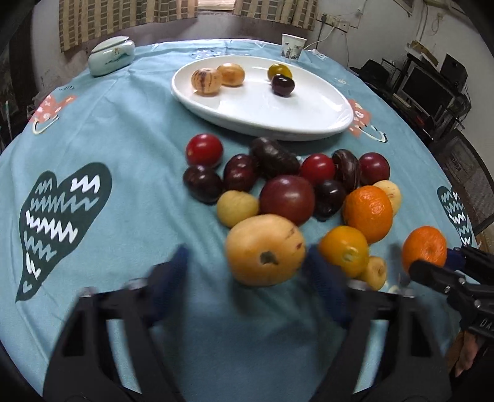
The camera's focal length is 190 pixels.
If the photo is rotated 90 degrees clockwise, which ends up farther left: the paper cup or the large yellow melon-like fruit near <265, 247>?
The large yellow melon-like fruit.

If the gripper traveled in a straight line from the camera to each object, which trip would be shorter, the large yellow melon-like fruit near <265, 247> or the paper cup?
The large yellow melon-like fruit.

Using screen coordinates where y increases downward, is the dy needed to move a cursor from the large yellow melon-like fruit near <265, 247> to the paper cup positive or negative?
Negative.

